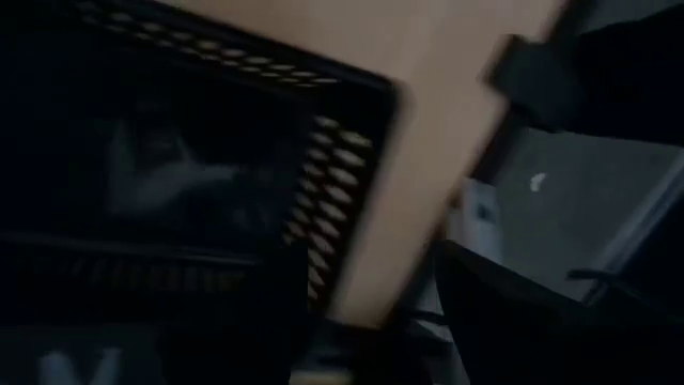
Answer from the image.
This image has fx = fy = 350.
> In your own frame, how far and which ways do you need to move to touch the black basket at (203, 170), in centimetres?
left 6.6 cm, up 1.8 cm, forward 3.4 cm
